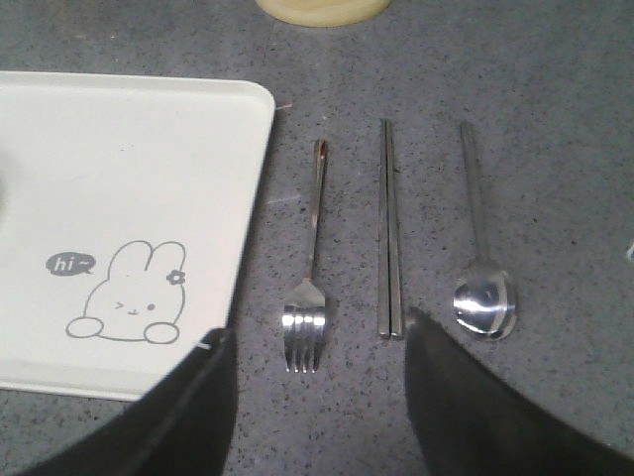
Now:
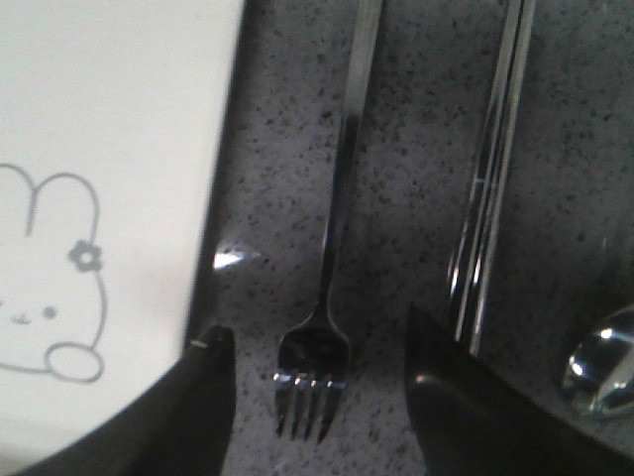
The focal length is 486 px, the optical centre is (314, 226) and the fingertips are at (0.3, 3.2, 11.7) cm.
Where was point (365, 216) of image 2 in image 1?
[328, 249]
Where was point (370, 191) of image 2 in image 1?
[329, 238]
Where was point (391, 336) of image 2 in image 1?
[351, 305]
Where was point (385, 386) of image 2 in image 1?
[352, 332]
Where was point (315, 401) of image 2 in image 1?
[309, 345]
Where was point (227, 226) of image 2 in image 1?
[254, 259]
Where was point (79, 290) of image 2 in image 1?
[170, 293]
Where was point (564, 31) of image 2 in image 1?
[409, 171]
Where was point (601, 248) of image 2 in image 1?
[456, 252]
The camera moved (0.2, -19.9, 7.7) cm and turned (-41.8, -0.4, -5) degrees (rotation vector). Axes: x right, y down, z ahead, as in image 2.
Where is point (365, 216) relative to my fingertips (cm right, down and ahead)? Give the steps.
Match in image 1: (328, 249)
Lens distortion: small
Without the rotation = (328, 249) rotated by (41.8, 0.4, 5) degrees = (353, -166)
Disparity in y = -166 - 216 = -382 px
Pixels from centre = -166 - 226 = -392 px
Depth = (focal length · move down - pixels from centre · move ahead) / disparity = (486 · (-19.9) - (-392) · 7.7) / (-382) = (-9671.4 - (-3018.4)) / (-382) = -6653 / (-382) = 17.4 cm
Right of the camera = (x - centre x) · depth / focal length = (365 - 314) · 17.4 / 486 = 1.8 cm
Down from the camera = (y - centre y) · depth / focal length = (216 - 226) · 17.4 / 486 = -0.4 cm
Offset = (right, down, depth) - fingertips = (1.8, -0.4, 17.4) - (0.3, 3.2, 11.7) = (1.5, -3.6, 5.7) cm
Between the fingers? no
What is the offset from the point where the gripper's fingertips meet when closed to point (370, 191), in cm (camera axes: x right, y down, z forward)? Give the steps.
Match in image 1: (329, 238)
Lens distortion: small
Without the rotation = (329, 238) rotated by (41.8, 0.4, 5) degrees = (356, -185)
Disparity in y = -185 - 191 = -376 px
Pixels from centre = -185 - 226 = -411 px
Depth = (focal length · move down - pixels from centre · move ahead) / disparity = (486 · (-19.9) - (-411) · 7.7) / (-376) = (-9671.4 - (-3164.7)) / (-376) = -6506.7 / (-376) = 17.3 cm
Right of the camera = (x - centre x) · depth / focal length = (370 - 314) · 17.3 / 486 = 2.0 cm
Down from the camera = (y - centre y) · depth / focal length = (191 - 226) · 17.3 / 486 = -1.2 cm
Offset = (right, down, depth) - fingertips = (2.0, -1.2, 17.3) - (0.3, 3.2, 11.7) = (1.7, -4.4, 5.6) cm
Between the fingers? no
